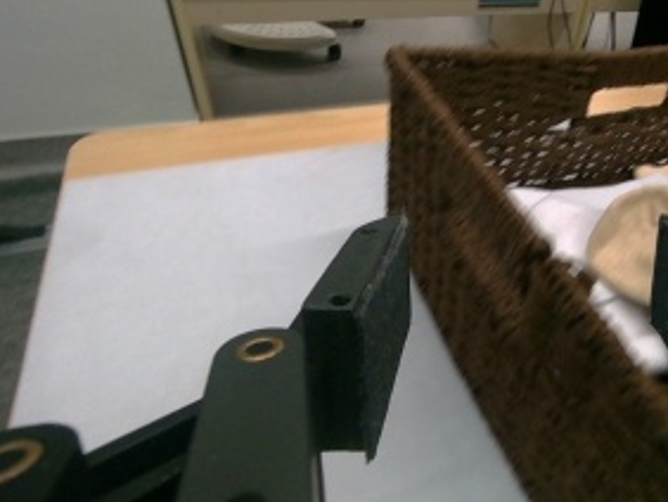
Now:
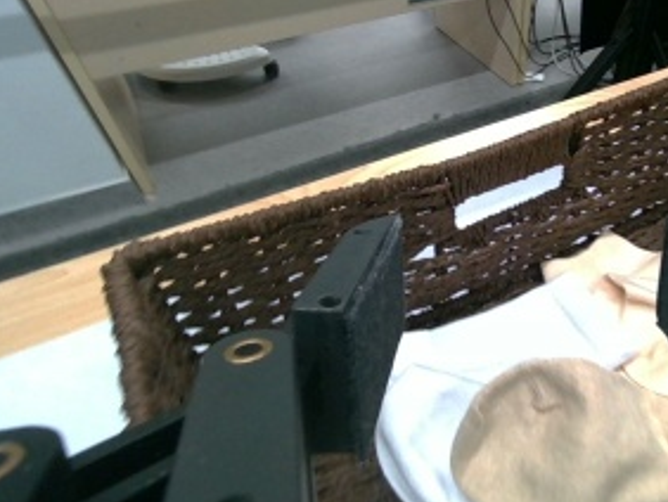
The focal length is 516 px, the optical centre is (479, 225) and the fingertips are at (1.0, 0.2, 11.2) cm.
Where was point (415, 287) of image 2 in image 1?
[549, 152]
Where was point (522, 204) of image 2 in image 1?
[633, 110]
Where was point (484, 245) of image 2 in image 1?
[602, 132]
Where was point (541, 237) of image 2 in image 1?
[641, 142]
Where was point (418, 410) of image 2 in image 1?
[557, 220]
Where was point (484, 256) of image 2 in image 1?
[601, 142]
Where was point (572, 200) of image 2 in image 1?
out of view
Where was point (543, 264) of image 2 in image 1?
[636, 166]
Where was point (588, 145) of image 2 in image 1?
out of view
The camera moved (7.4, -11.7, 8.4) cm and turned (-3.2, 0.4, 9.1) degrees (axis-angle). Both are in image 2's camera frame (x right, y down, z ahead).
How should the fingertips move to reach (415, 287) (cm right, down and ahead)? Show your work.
Match in image 1: (549, 152)
Lens distortion: small
With the camera's turn undone = (549, 152) rotated by (3.2, -0.4, -9.1) degrees = (531, 113)
Parallax in y = 113 - 287 = -174 px
Pixels from centre = 113 - 225 = -112 px
Depth = (focal length × move down - pixels from centre × move ahead) / parallax = (516 × (-11.7) - (-112) × 8.4) / (-174) = (-6037.2 - (-940.8)) / (-174) = -5096.4 / (-174) = 29.3 cm
Right of the camera = (x - centre x) × depth / focal length = (415 - 479) × 29.3 / 516 = -3.6 cm
Down from the camera = (y - centre y) × depth / focal length = (287 - 225) × 29.3 / 516 = 3.5 cm
Offset = (right, down, depth) - fingertips = (-3.6, 3.5, 29.3) - (1.0, 0.2, 11.2) = (-4.6, 3.3, 18.1) cm
If I closed now, would that point be between the fingertips? no
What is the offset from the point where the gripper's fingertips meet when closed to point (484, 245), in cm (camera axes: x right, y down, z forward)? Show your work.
Match in image 1: (602, 132)
Lens distortion: small
With the camera's turn undone = (602, 132) rotated by (3.2, -0.4, -9.1) degrees = (581, 84)
Parallax in y = 84 - 245 = -161 px
Pixels from centre = 84 - 225 = -141 px
Depth = (focal length × move down - pixels from centre × move ahead) / parallax = (516 × (-11.7) - (-141) × 8.4) / (-161) = (-6037.2 - (-1184.4)) / (-161) = -4852.8 / (-161) = 30.1 cm
Right of the camera = (x - centre x) × depth / focal length = (484 - 479) × 30.1 / 516 = 0.3 cm
Down from the camera = (y - centre y) × depth / focal length = (245 - 225) × 30.1 / 516 = 1.2 cm
Offset = (right, down, depth) - fingertips = (0.3, 1.2, 30.1) - (1.0, 0.2, 11.2) = (-0.7, 1.0, 18.9) cm
If I closed now, would that point be between the fingertips? no
